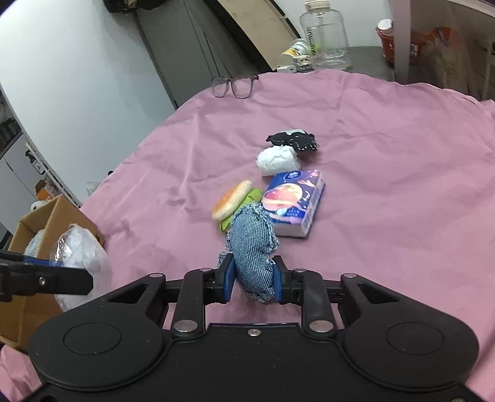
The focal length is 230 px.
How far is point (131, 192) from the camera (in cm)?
33.2
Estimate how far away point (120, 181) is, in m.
0.367
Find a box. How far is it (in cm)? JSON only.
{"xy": [291, 198], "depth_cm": 19.6}
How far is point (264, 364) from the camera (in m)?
0.043
